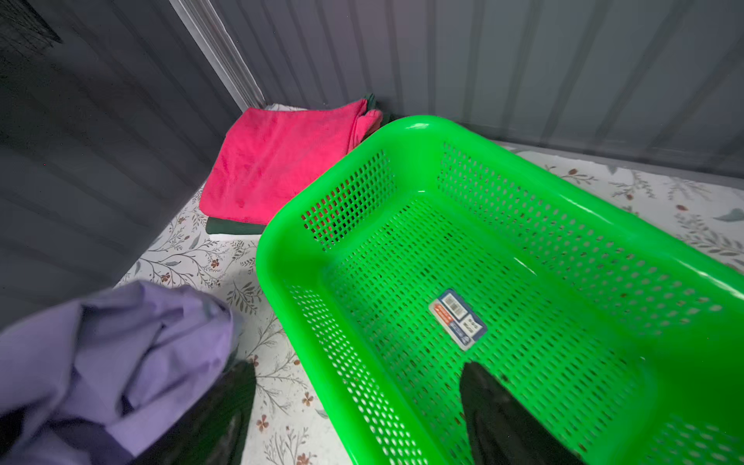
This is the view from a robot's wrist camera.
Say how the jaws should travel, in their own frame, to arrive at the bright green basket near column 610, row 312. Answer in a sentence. It's 0.237 m right, 0.089 m down and 0.119 m forward in the gripper's frame.
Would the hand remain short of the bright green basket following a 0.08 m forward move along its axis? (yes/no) Yes.
